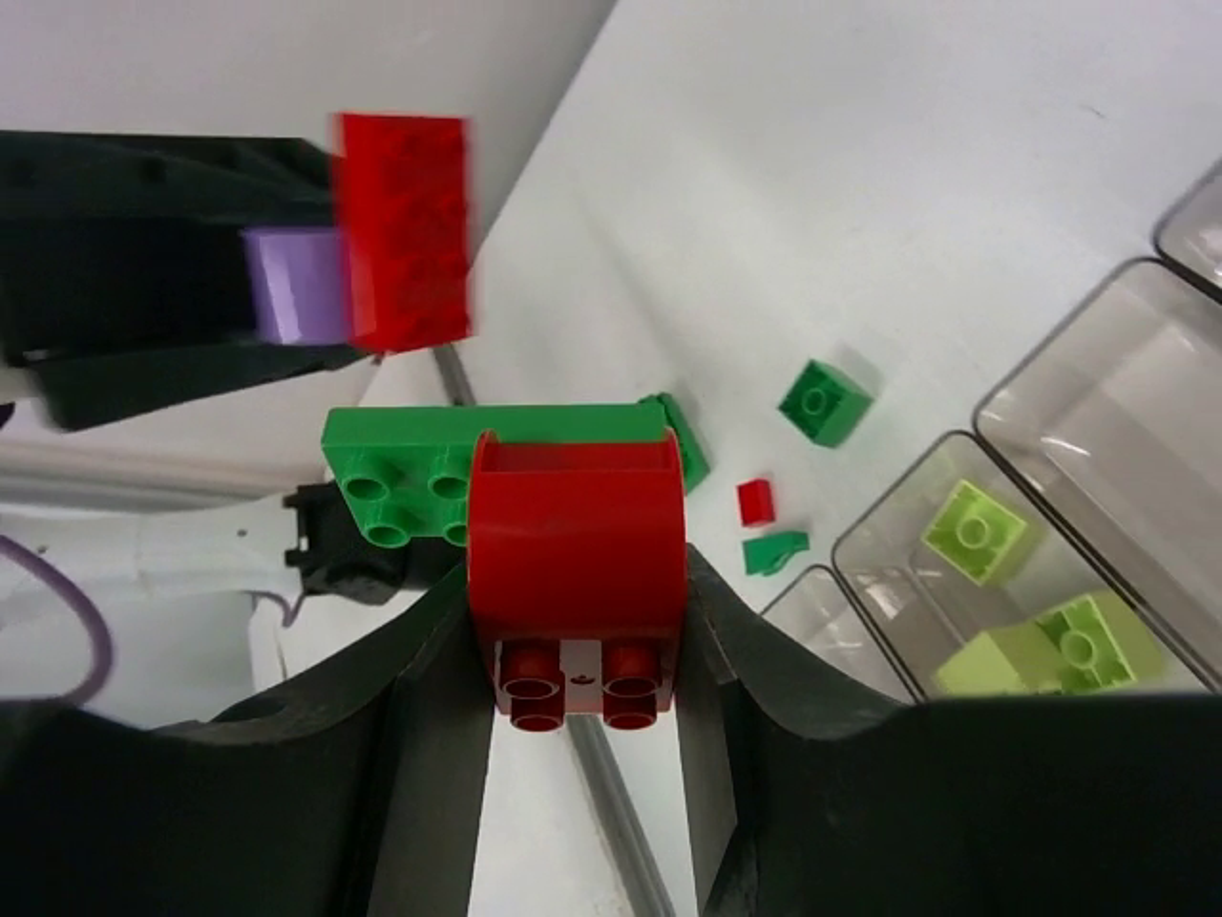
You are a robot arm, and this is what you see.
the green brick located at column 825, row 402 width estimate (inches):
1.5
